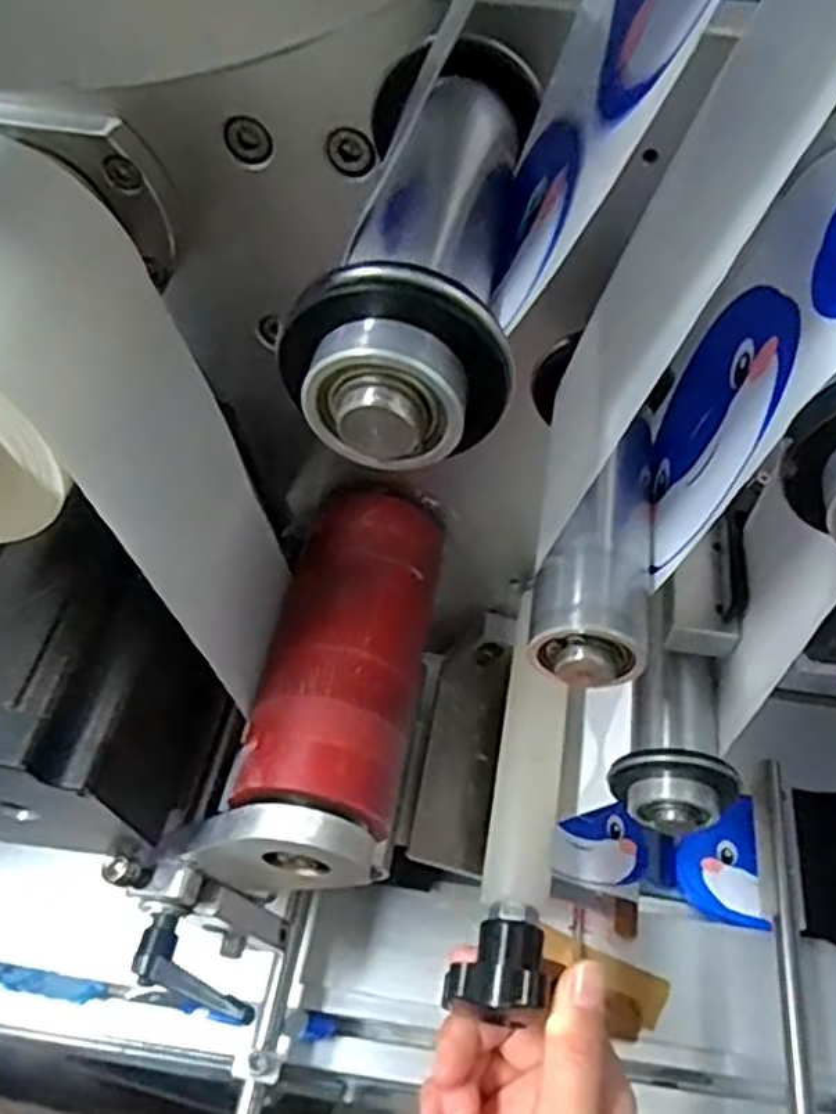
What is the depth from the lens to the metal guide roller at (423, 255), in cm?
18.3
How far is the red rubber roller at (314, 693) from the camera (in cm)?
34.2
